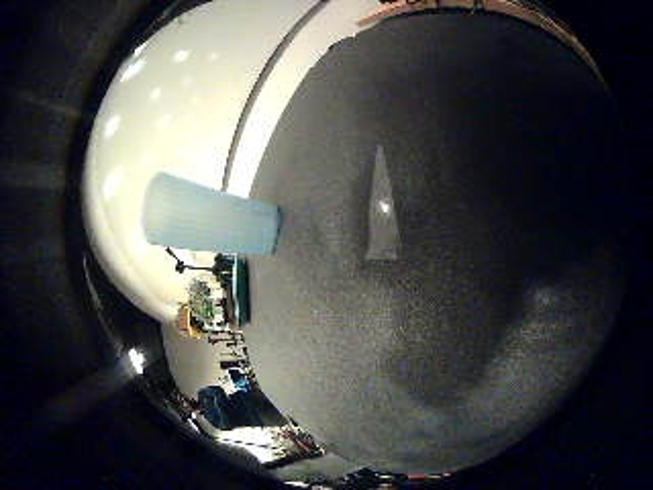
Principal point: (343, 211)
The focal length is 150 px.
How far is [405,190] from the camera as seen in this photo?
0.073m

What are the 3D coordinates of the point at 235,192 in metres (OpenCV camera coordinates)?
(-0.640, -0.073, 0.671)

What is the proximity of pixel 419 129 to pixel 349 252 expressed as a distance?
0.080m

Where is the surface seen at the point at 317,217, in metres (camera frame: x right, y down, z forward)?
(-0.034, 0.009, 0.127)

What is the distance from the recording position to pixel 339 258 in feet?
0.316

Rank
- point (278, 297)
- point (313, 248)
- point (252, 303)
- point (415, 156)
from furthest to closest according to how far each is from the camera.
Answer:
point (252, 303)
point (278, 297)
point (313, 248)
point (415, 156)

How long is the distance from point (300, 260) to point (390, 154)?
118mm

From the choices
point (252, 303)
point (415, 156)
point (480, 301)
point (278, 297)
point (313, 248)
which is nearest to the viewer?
point (480, 301)

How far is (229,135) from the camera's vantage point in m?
0.476

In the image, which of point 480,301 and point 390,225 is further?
point 390,225

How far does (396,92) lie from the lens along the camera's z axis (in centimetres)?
9.1

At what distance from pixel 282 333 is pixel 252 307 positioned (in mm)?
241

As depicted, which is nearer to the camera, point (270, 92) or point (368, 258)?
point (368, 258)

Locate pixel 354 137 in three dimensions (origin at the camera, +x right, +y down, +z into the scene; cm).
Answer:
(-0.3, -5.4, 11.5)

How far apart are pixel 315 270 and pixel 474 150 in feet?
0.415

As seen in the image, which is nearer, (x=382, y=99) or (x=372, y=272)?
(x=372, y=272)

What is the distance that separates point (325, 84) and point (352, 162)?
0.205 metres

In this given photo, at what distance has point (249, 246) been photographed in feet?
0.537

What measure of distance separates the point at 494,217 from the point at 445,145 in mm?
38

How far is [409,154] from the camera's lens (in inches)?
2.97

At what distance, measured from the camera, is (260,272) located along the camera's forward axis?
247 mm

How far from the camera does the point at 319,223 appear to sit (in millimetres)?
123

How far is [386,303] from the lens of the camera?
6.6cm
